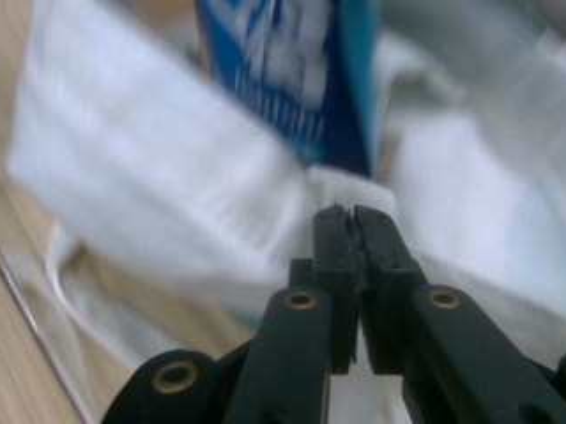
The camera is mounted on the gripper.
please estimate depth for the point at x=538, y=405
a. 0.080 m
b. 0.045 m
c. 0.025 m
b
Depth to the point at x=305, y=140, please.
a. 0.056 m
b. 0.029 m
c. 0.109 m
d. 0.015 m
c
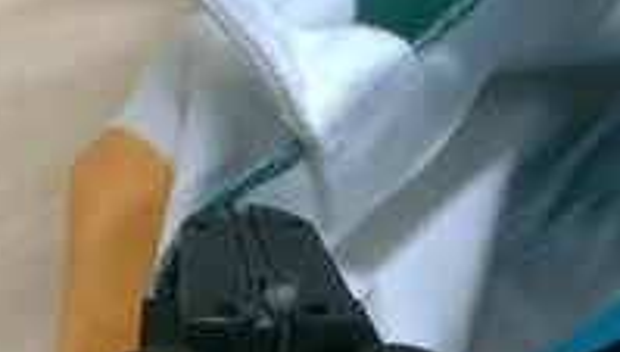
please estimate depth for the point at x=10, y=316
a. 0.151 m
b. 0.275 m
c. 0.083 m
d. 0.498 m
a
Depth to the point at x=54, y=57, please.
a. 0.046 m
b. 0.205 m
c. 0.022 m
d. 0.097 m
b
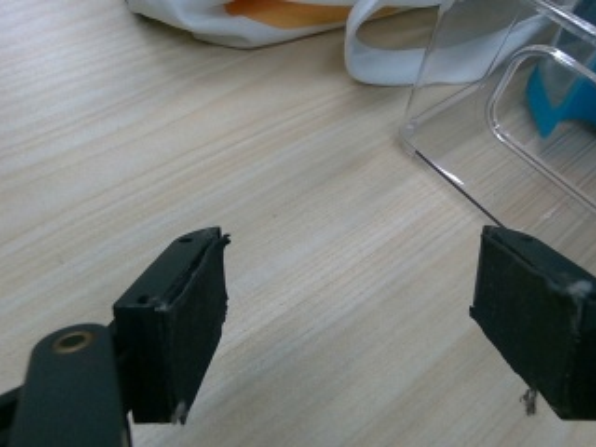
please estimate depth for the point at x=433, y=380
a. 0.125 m
b. 0.250 m
a
Depth to the point at x=488, y=380, please.
a. 0.126 m
b. 0.200 m
a
